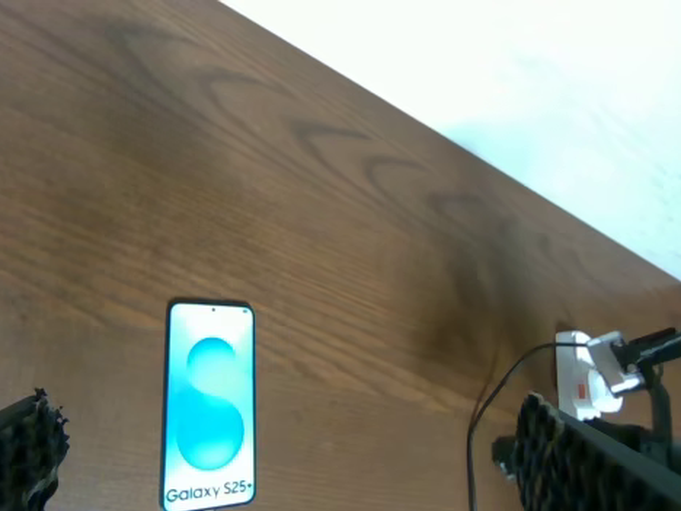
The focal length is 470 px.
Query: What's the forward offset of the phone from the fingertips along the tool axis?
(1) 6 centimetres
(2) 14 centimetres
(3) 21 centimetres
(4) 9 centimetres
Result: 3
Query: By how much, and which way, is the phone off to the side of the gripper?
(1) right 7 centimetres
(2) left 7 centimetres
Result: 2
